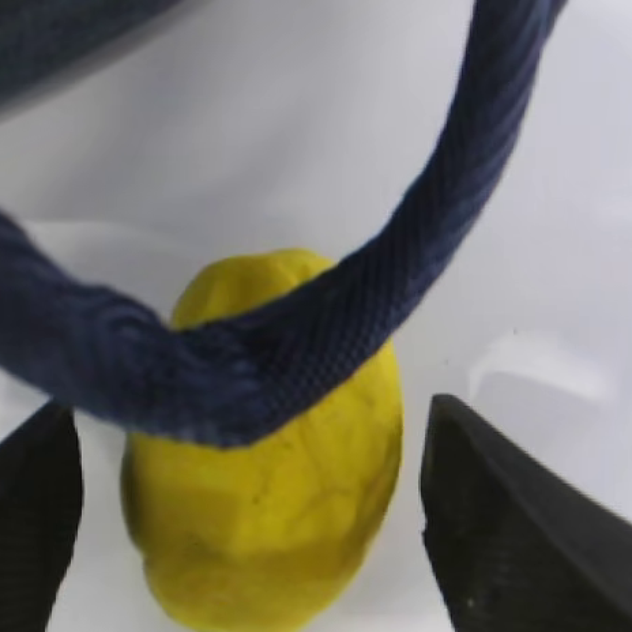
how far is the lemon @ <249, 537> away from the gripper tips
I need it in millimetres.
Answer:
26
